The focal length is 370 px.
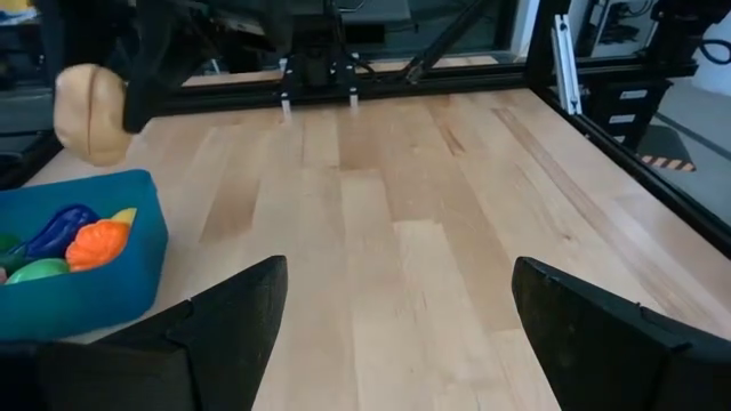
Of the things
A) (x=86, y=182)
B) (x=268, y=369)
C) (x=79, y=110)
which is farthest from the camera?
(x=86, y=182)

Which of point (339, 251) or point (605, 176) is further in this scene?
point (605, 176)

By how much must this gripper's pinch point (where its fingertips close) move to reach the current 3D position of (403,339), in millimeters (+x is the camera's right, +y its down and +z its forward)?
(15, 75, 158)

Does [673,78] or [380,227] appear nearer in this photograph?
[380,227]

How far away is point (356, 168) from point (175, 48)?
0.816ft

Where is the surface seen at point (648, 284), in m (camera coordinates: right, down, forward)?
(0.227, 0.061, 0.297)

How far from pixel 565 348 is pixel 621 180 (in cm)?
40.7

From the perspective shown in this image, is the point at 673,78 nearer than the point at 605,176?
No

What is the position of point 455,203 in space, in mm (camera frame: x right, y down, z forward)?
(90, -6, 386)

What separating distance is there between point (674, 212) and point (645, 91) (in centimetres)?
35.5

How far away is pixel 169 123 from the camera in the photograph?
0.556m

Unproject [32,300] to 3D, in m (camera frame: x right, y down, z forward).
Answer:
(-0.224, 0.061, 0.244)

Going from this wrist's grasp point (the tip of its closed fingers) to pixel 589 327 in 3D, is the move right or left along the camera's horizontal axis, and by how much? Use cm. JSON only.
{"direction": "right", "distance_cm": 3.4}

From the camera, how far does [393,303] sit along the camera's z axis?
0.292 meters

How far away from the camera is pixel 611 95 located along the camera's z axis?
61.6 cm

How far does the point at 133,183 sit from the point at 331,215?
0.607ft

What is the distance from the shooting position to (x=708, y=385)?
5.1 centimetres

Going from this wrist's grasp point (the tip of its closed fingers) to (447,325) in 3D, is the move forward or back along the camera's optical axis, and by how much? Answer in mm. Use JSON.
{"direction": "forward", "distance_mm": 165}

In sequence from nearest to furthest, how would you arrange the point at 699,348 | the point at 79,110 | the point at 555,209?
1. the point at 699,348
2. the point at 79,110
3. the point at 555,209

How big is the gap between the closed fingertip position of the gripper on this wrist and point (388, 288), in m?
0.200

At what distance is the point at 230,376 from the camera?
0.237 ft

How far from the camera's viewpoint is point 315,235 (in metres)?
0.356

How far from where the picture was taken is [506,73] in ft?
2.034

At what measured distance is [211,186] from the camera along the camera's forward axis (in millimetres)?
426

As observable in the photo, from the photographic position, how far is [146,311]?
293mm

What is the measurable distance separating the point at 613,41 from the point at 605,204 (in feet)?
10.745

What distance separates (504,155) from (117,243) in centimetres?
40.9
